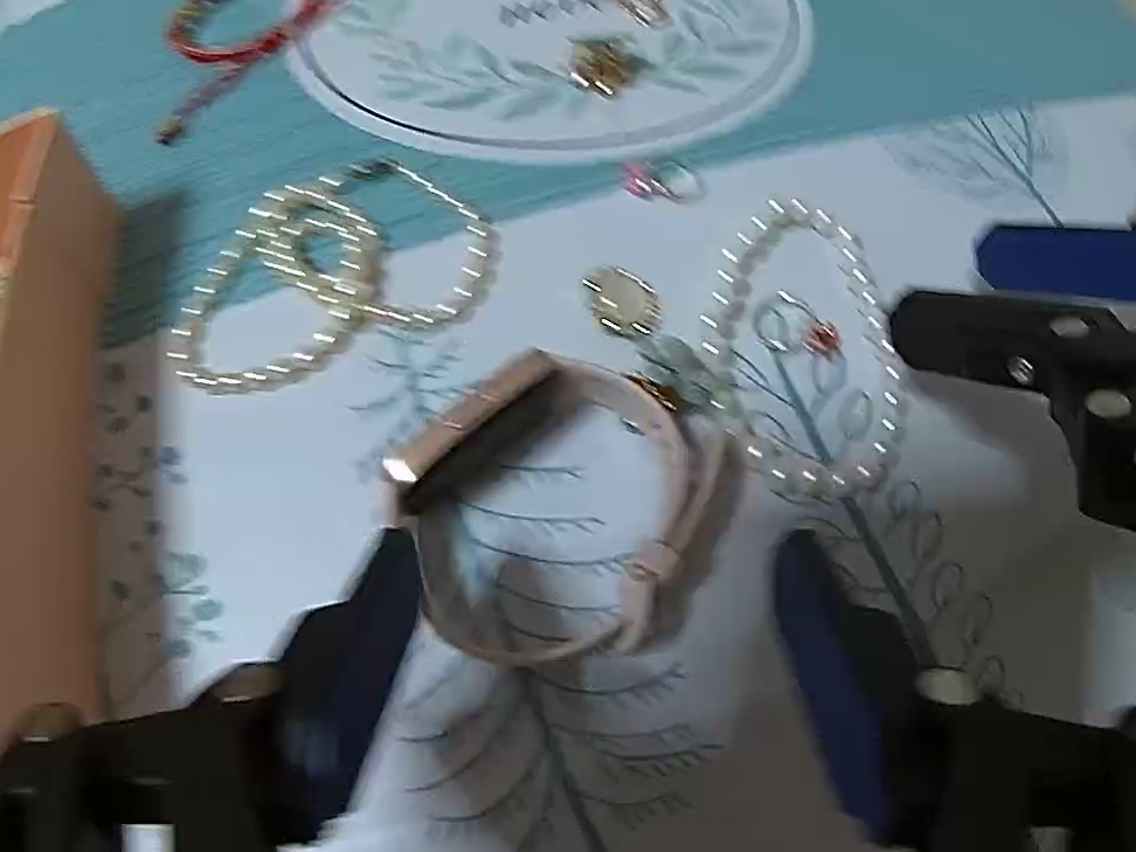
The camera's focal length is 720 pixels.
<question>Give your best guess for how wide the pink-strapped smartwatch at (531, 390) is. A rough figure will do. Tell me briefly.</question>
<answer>To grasp the pink-strapped smartwatch at (531, 390), the gripper must open about 62mm.</answer>
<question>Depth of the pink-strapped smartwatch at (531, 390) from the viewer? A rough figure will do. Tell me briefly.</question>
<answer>The distance between the lens and the pink-strapped smartwatch at (531, 390) is 152mm.</answer>
